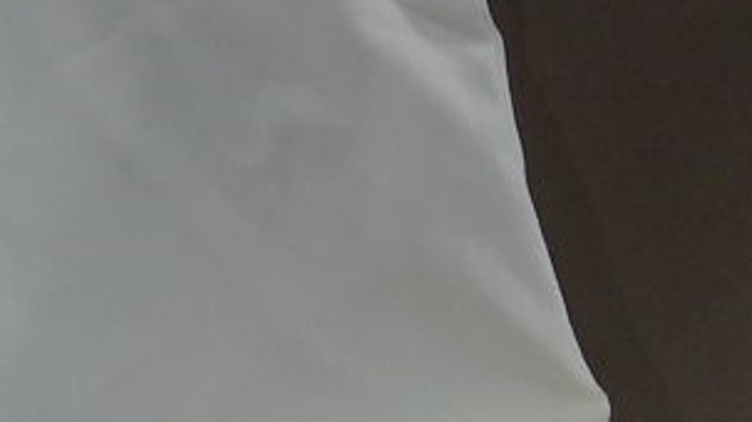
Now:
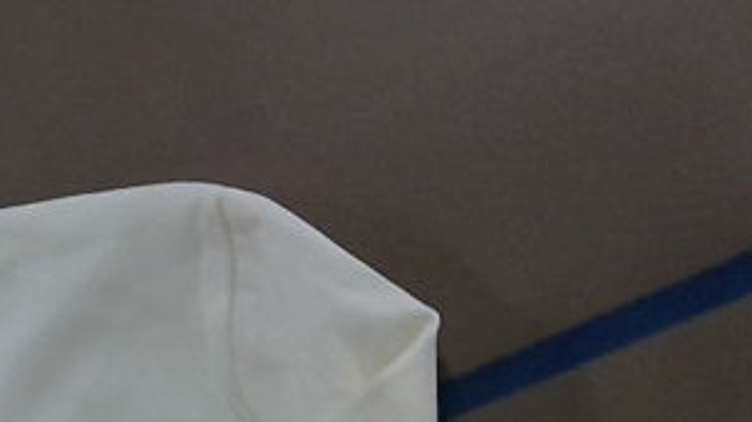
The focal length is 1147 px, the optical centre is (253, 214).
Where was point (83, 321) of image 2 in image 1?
out of view
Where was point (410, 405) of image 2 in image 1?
out of view
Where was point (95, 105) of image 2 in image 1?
out of view
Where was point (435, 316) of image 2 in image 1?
out of view
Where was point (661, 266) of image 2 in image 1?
out of view
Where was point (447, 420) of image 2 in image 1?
out of view
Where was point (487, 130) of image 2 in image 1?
out of view
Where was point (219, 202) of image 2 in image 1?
out of view
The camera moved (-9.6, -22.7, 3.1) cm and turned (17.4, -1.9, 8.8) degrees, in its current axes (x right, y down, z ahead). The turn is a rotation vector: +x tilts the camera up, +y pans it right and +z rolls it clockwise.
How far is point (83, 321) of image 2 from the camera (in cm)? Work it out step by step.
In image 1: out of view, so can't triangulate
Estimated depth ≈ 34.4 cm
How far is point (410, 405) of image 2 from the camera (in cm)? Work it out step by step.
In image 1: out of view, so can't triangulate
Estimated depth ≈ 30.8 cm
